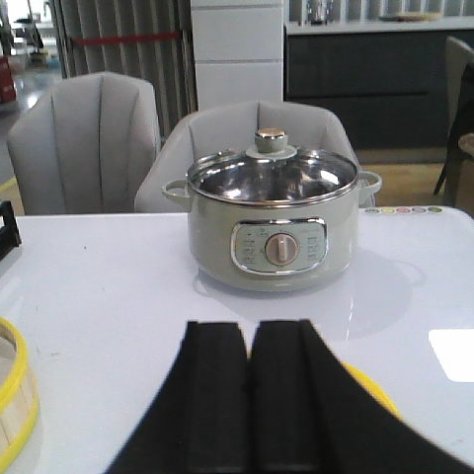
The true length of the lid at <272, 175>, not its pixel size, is 23.7 centimetres.
